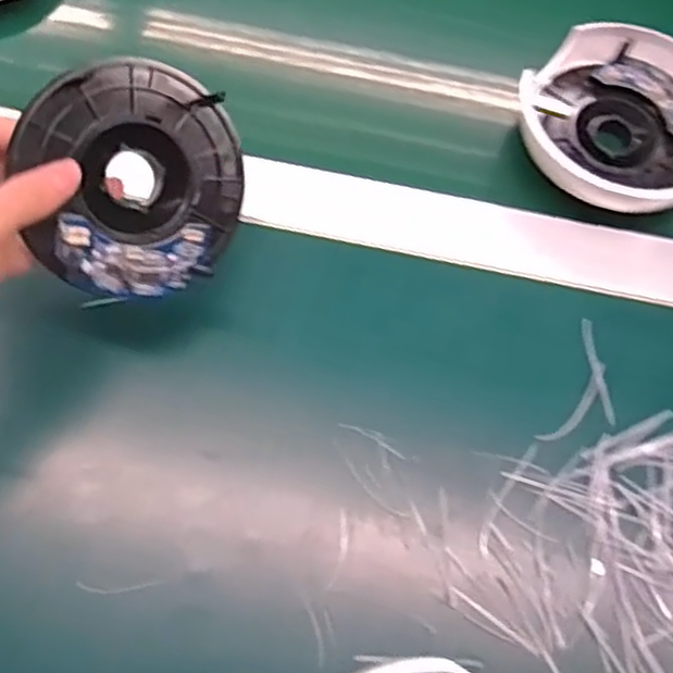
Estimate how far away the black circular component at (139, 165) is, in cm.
33.8
